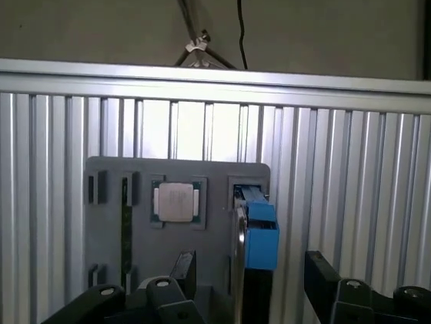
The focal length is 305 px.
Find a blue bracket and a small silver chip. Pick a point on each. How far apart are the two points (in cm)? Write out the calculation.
Blue bracket: pixel (260, 234), depth ≈ 19.1 cm
Small silver chip: pixel (178, 203), depth ≈ 32.5 cm
Difference across the image ≈ 7.4 cm
Depth difference = 32.5 - 19.1 = 13.4 cm
Total distance = √(difference across the image² + depth difference²) = √(7.4² + 13.4²) = 15.3 cm
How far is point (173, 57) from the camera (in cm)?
110.0
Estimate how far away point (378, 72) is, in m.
1.115
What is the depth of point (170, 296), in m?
0.094
